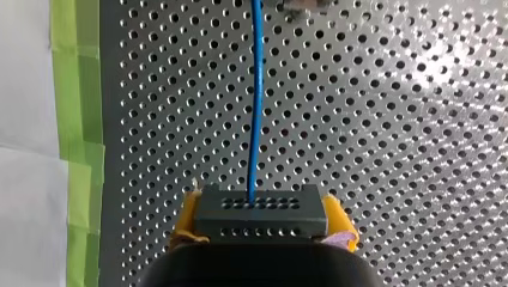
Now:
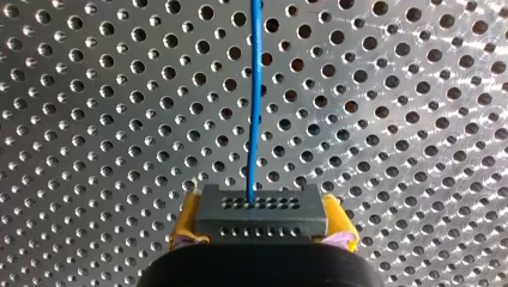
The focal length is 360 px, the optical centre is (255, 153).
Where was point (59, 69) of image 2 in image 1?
[175, 181]
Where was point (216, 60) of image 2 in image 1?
[268, 172]
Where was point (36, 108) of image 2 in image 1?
[160, 203]
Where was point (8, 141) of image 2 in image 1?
[140, 223]
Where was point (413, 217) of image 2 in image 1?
[399, 261]
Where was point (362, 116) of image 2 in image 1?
[358, 200]
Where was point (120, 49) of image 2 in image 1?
[212, 168]
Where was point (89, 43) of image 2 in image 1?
[194, 166]
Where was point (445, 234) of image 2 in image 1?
[421, 272]
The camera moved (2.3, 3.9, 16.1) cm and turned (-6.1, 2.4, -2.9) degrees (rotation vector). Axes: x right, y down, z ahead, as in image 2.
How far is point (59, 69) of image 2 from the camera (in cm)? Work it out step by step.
Match in image 1: (175, 181)
Lens distortion: small
With the camera's turn undone = (175, 181) rotated by (6.1, -2.4, 2.9) degrees = (159, 138)
Disparity in x = 159 - 59 = 100 px
Pixels from centre = 159 - 255 = -96 px
Depth = (focal length * move right - pixels from centre * move ahead) / disparity = (360 * 2.3 - (-96) * 16.1) / 100 = (828 - (-1545.6)) / 100 = 2373.6 / 100 = 23.7 cm
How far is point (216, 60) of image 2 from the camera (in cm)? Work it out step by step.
Match in image 1: (268, 172)
Lens distortion: small
With the camera's turn undone = (268, 172) rotated by (6.1, -2.4, 2.9) degrees = (253, 134)
Disparity in y = 134 - 60 = 74 px
Pixels from centre = 134 - 153 = -19 px
Depth = (focal length * move down - pixels from centre * move ahead) / disparity = (360 * 3.9 - (-19) * 16.1) / 74 = (1404 - (-305.9)) / 74 = 1709.9 / 74 = 23.1 cm
